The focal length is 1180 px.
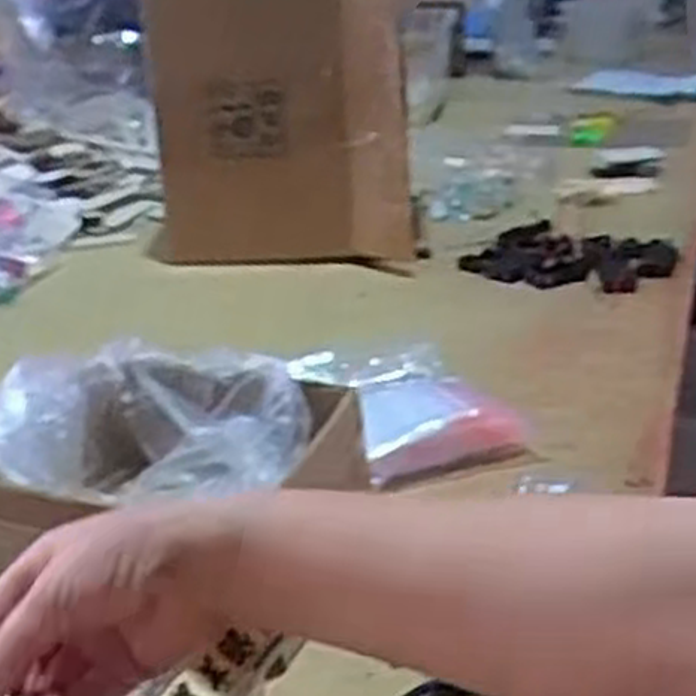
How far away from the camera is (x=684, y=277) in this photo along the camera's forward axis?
111.4 cm

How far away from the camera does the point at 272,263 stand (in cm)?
123.8

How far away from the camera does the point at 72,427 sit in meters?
0.66

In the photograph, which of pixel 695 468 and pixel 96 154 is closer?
pixel 96 154

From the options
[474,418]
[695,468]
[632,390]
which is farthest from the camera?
[695,468]

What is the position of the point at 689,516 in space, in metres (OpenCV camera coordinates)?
(0.119, 0.059, 0.405)

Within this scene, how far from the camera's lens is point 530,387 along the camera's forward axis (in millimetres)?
930

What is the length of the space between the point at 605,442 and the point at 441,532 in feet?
1.29

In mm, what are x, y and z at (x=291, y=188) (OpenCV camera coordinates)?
(-56, -160, 1201)

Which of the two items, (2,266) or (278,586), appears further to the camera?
(2,266)

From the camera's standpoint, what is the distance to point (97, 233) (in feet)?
4.43

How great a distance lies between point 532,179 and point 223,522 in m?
1.12

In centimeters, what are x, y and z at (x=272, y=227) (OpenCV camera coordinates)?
(-7.7, -12.3, 121.8)

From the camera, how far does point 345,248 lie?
1.23 m

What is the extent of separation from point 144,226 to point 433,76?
42.30 inches

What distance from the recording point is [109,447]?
2.403ft

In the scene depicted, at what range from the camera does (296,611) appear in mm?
463

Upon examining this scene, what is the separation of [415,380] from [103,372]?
0.788 ft

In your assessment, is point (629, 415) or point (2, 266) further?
point (2, 266)

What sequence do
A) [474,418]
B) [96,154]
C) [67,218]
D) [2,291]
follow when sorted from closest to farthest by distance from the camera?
1. [474,418]
2. [2,291]
3. [67,218]
4. [96,154]

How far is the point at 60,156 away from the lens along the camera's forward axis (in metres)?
1.47

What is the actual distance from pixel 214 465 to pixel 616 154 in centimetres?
108.7

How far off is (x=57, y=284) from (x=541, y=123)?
95.9 centimetres
